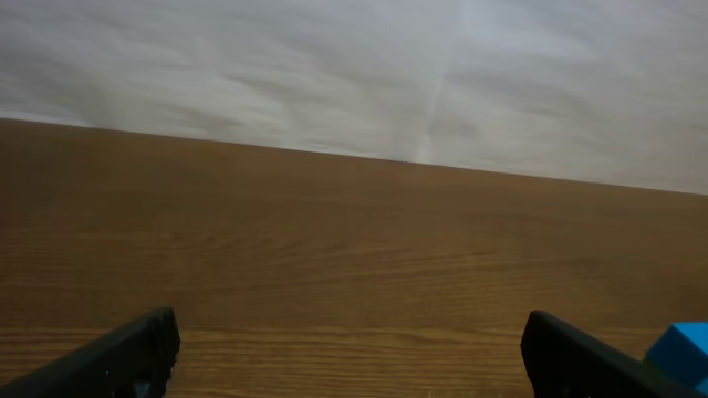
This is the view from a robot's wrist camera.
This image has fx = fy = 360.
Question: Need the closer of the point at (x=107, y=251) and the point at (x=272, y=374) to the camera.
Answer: The point at (x=272, y=374)

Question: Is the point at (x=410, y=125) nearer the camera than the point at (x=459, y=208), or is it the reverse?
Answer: The point at (x=459, y=208)

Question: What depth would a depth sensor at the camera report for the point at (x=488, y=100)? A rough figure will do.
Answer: 63 cm

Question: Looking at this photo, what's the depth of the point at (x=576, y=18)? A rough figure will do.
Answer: 57 cm

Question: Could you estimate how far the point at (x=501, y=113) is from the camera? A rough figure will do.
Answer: 64 cm

